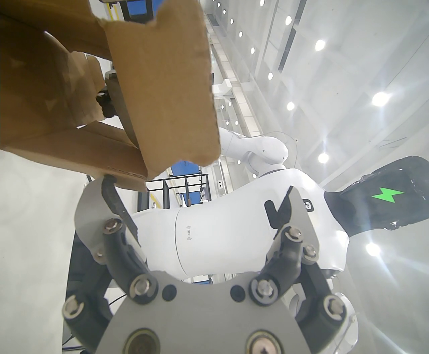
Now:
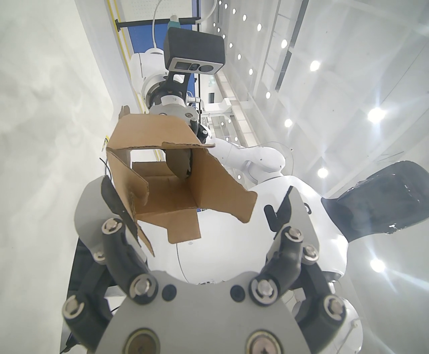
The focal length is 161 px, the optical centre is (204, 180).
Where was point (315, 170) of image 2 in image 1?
[316, 155]
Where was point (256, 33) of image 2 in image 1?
[259, 8]
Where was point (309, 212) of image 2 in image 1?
[311, 209]
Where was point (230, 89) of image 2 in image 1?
[231, 69]
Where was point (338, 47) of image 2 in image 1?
[345, 25]
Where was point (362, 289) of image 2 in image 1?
[356, 272]
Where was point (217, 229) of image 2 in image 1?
[216, 224]
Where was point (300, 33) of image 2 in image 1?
[305, 9]
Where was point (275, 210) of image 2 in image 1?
[276, 207]
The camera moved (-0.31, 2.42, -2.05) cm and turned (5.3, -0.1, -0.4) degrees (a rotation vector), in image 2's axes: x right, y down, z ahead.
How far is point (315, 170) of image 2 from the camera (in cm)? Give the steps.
In image 1: (316, 155)
Lens distortion: small
With the camera's turn undone = (316, 155) rotated by (-5.3, 0.1, 0.4) degrees = (315, 171)
Shift in y = 171 - 170 = 1 px, too small to triangulate
Depth by eye ≈ 433.6 cm
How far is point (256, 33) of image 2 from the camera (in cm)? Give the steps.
In image 1: (259, 8)
Lens distortion: too large to triangulate
Depth by eye ≈ 523.0 cm
